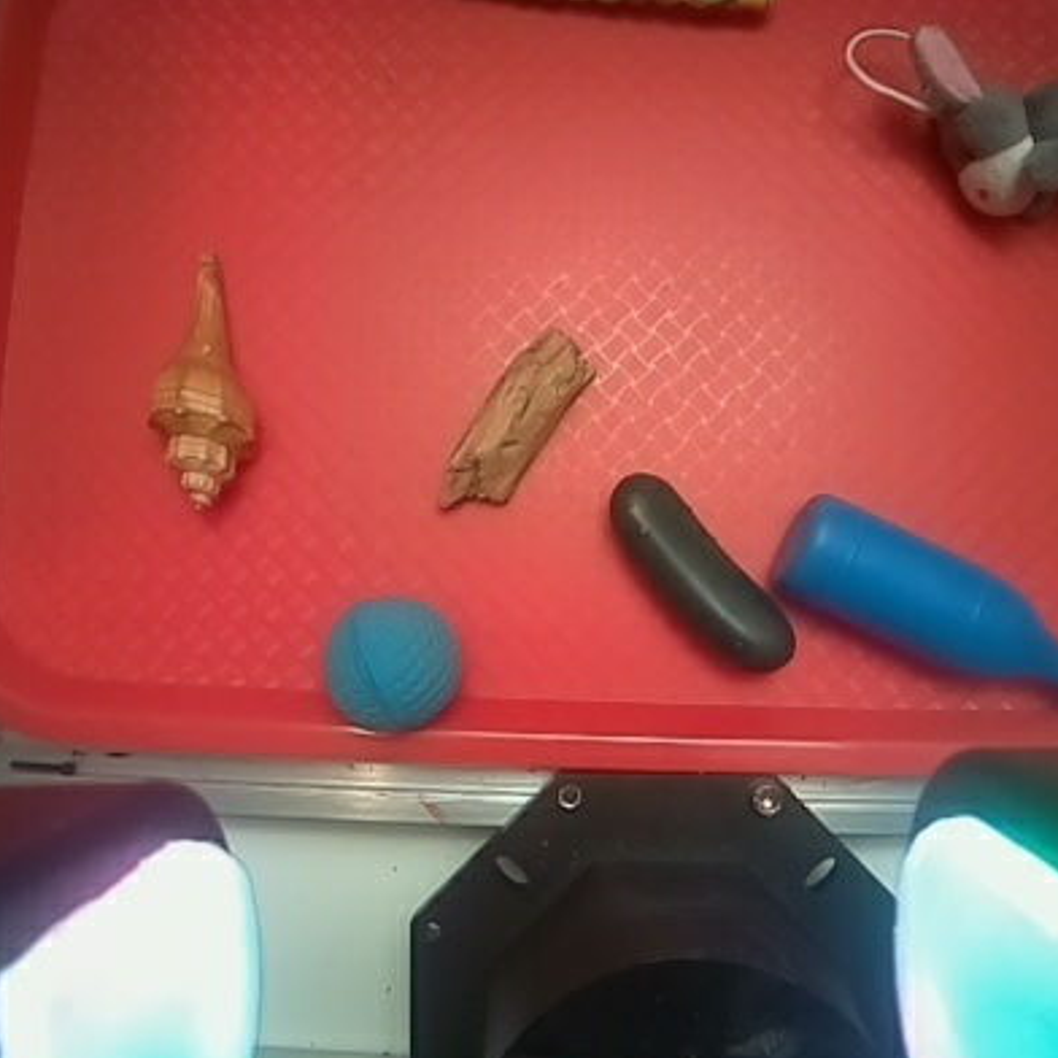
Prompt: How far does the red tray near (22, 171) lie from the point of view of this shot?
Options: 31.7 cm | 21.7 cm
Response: 31.7 cm

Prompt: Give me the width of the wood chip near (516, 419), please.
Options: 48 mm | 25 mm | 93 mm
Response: 25 mm

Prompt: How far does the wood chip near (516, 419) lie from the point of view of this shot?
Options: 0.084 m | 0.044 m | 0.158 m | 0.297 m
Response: 0.297 m

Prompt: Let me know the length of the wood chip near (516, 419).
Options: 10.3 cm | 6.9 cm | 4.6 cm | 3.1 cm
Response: 6.9 cm

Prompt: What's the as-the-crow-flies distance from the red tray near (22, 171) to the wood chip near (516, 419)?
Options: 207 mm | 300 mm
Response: 207 mm

